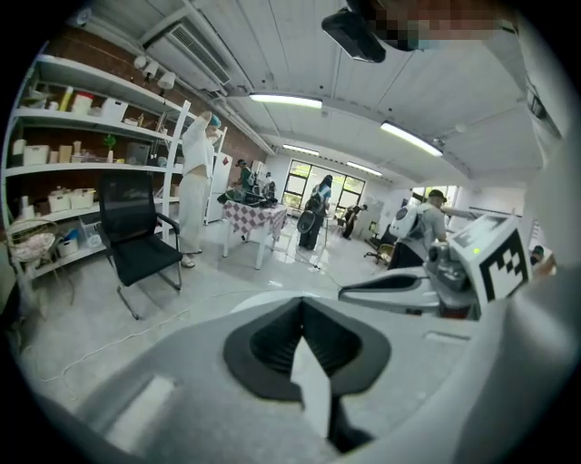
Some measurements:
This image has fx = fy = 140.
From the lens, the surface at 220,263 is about 1.6 m away.
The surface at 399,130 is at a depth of 1.5 m.
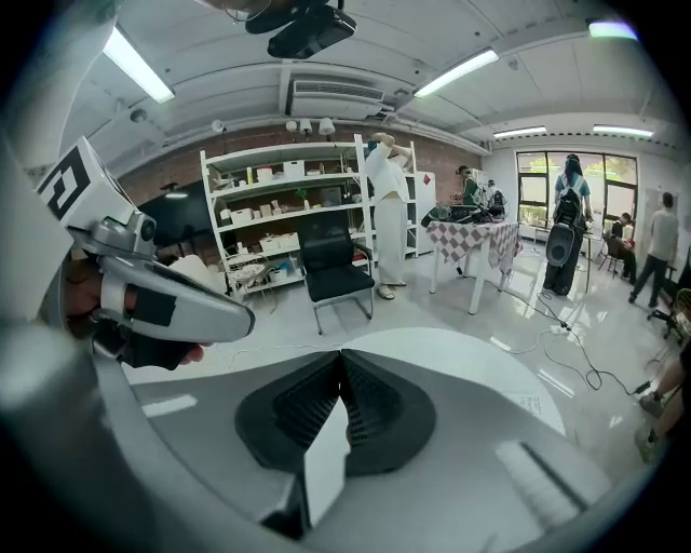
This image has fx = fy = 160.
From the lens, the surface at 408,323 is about 1.3 m away.
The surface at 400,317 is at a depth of 1.4 m.
